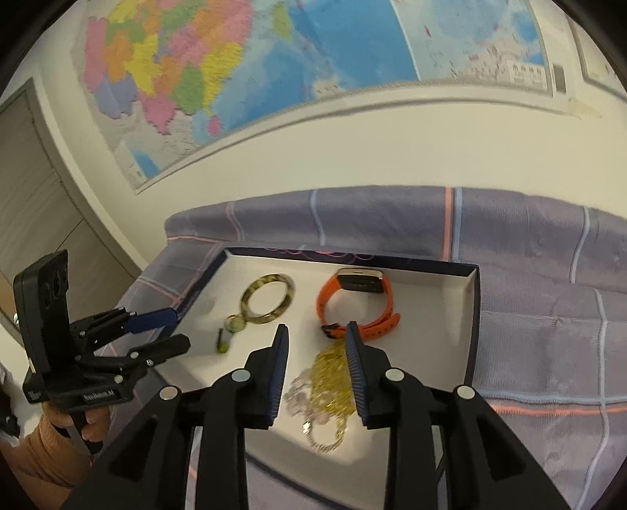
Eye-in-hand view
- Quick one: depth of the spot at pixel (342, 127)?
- 8.7 inches.
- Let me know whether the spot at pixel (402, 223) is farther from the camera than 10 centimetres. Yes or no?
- Yes.
